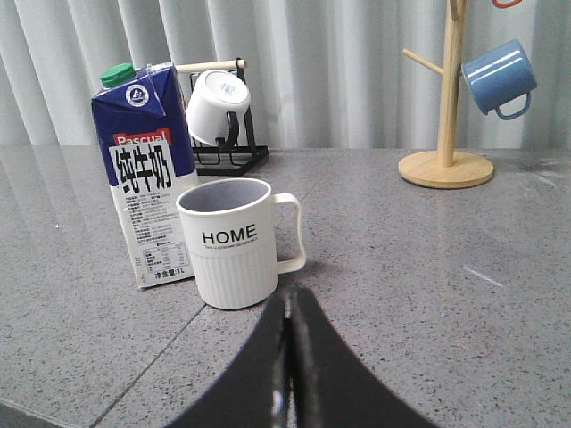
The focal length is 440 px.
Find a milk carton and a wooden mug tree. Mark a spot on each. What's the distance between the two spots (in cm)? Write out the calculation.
Milk carton: pixel (137, 109), depth ≈ 37.8 cm
Wooden mug tree: pixel (444, 168), depth ≈ 62.4 cm
Gap across the image ≈ 35.4 cm
Depth gap = 62.4 - 37.8 = 24.6 cm
Distance = √(gap across the image² + depth gap²) = √(35.4² + 24.6²) = 43.1 cm
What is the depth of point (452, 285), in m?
0.392
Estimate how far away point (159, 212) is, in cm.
41.5
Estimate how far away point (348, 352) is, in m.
0.083
